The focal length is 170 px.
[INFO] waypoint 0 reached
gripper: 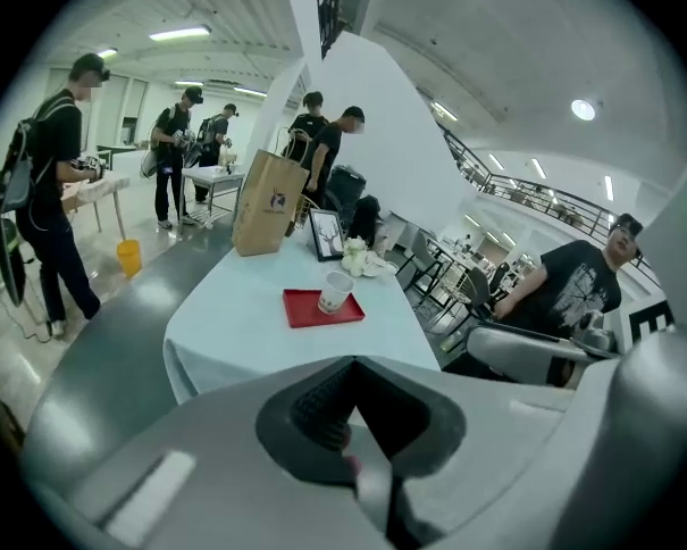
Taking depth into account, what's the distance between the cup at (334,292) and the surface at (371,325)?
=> About 0.15m.
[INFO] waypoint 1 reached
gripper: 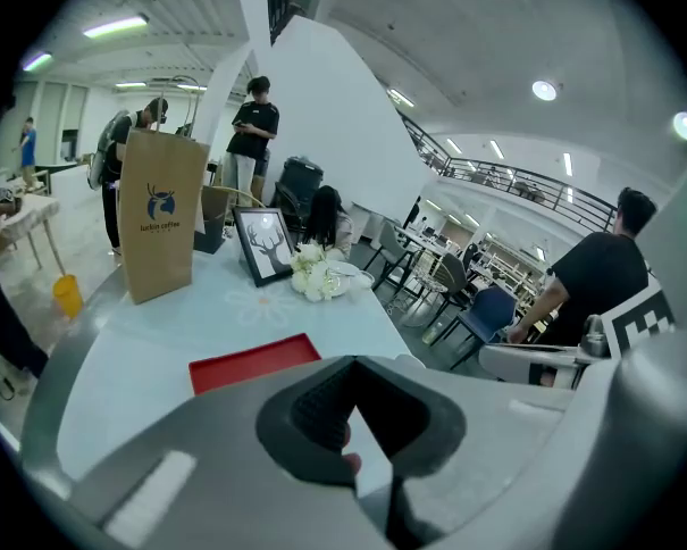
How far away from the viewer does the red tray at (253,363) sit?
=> About 0.24m.
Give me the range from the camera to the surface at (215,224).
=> About 0.38m.
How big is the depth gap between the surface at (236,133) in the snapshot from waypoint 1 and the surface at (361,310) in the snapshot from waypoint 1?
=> About 0.90m.
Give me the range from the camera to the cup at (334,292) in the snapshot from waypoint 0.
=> About 0.36m.
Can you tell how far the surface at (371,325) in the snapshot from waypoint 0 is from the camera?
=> About 0.44m.
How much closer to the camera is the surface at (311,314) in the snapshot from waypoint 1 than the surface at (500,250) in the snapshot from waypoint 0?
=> 3.41m.
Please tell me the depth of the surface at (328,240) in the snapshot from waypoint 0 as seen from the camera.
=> About 0.63m.
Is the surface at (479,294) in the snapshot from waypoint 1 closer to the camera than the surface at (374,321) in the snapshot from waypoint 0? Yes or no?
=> No.
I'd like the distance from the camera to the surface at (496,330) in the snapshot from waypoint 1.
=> About 1.26m.
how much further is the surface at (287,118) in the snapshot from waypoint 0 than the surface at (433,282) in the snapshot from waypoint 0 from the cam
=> About 0.44m.
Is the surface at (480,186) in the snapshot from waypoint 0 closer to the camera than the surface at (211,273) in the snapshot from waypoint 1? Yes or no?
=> No.
